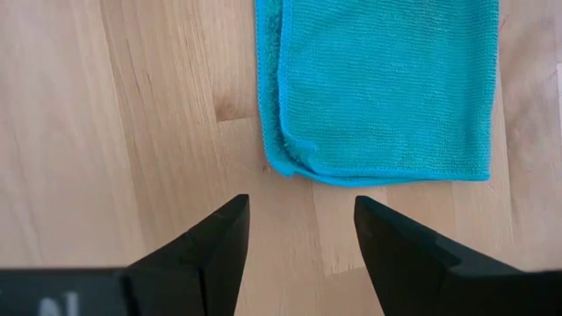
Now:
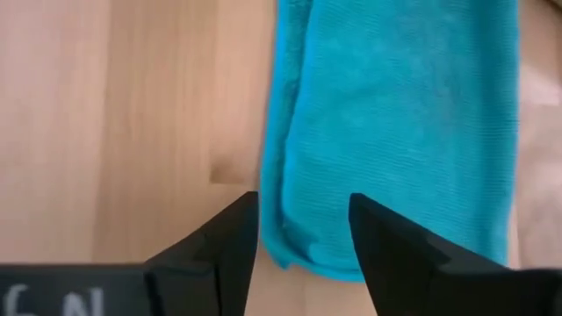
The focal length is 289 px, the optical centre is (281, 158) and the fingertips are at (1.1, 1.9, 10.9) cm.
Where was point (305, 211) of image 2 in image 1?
[302, 130]
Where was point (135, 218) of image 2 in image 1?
[162, 161]
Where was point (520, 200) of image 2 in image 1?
[505, 94]
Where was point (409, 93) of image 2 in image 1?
[389, 9]
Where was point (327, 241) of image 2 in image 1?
[326, 153]
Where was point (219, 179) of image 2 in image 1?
[225, 117]
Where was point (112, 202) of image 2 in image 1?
[140, 151]
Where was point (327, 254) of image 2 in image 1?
[327, 165]
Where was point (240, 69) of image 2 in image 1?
[224, 13]
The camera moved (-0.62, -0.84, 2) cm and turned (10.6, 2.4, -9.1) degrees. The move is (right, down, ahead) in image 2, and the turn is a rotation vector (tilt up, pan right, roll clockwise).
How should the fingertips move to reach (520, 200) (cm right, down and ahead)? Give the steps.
Same point in image 1: (505, 94)
Lens distortion: small
With the camera's turn undone = (505, 94) rotated by (-10.6, -2.4, 9.1) degrees = (487, 183)
Shift in x = 487 - 520 = -33 px
Pixels from centre = 487 - 281 = 206 px
Depth = (focal length × move right - pixels from centre × move ahead) / shift = (289 × (-0.62) - 206 × 2) / (-33) = (-179.18 - 412) / (-33) = -591.18 / (-33) = 17.9 cm
Right of the camera ≈ 15.0 cm
Down from the camera ≈ 2.7 cm
From the fingertips = (right, down, depth) - fingertips = (15.0, 2.7, 17.9) - (1.1, 1.9, 10.9) = (13.9, 0.8, 7.0) cm
If I closed now, would that point be between the fingertips? no
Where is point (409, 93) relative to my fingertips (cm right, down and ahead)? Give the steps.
Same point in image 1: (389, 9)
Lens distortion: small
With the camera's turn undone = (389, 9) rotated by (-10.6, -2.4, 9.1) degrees = (385, 89)
Shift in x = 385 - 409 = -24 px
Pixels from centre = 385 - 281 = 104 px
Depth = (focal length × move right - pixels from centre × move ahead) / shift = (289 × (-0.62) - 104 × 2) / (-24) = (-179.18 - 208) / (-24) = -387.18 / (-24) = 16.1 cm
Right of the camera = (x - centre x) × depth / focal length = (409 - 281) × 16.1 / 289 = 7.1 cm
Down from the camera = (y - centre y) × depth / focal length = (93 - 158) × 16.1 / 289 = -3.6 cm
From the fingertips = (right, down, depth) - fingertips = (7.1, -3.6, 16.1) - (1.1, 1.9, 10.9) = (6.0, -5.5, 5.2) cm
If I closed now, would that point be between the fingertips? no
